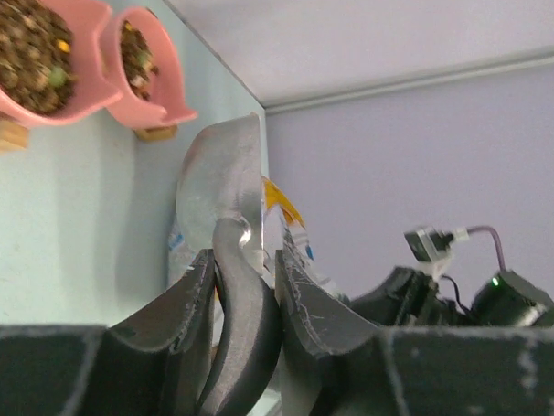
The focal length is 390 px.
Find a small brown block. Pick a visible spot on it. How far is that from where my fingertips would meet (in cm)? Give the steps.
Where the fingertips would meet: at (249, 256), depth ≈ 14.9 cm
Small brown block: at (152, 134), depth ≈ 48.1 cm
Forward = object depth - fingertip depth = 48.1 - 14.9 = 33.2 cm
Right of the fingertips ≈ -12.2 cm
Down from the fingertips ≈ -10.6 cm
Total distance = √(forward² + right² + down²) = √(33.2² + (-12.2)² + (-10.6)²) = 36.9 cm
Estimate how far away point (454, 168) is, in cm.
89.5
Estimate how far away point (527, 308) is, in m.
0.41
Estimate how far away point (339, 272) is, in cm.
95.8
